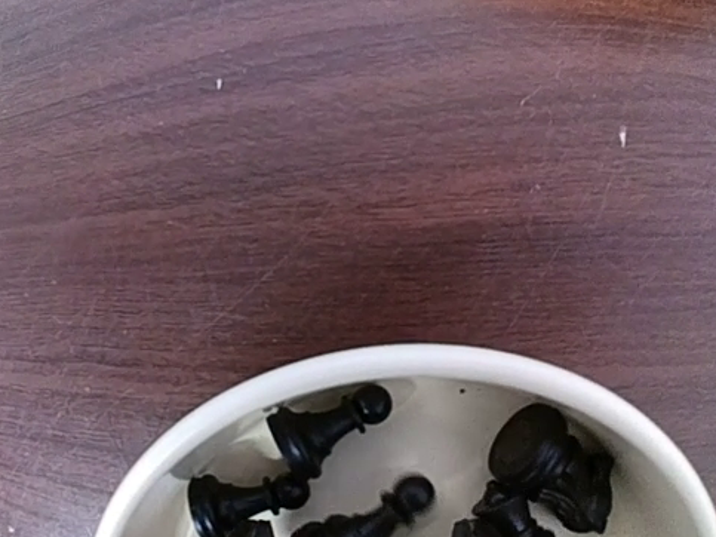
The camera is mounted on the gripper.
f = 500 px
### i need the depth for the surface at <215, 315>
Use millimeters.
Approximately 118 mm.

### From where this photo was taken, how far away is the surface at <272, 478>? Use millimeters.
98 mm from the camera.

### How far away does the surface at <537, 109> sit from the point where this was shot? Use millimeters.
Estimated at 117 mm.

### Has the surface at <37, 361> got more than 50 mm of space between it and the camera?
yes

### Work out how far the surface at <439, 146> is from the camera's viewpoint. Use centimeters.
Maybe 11.8 cm.

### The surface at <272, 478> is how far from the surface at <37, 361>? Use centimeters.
Roughly 7.9 cm.

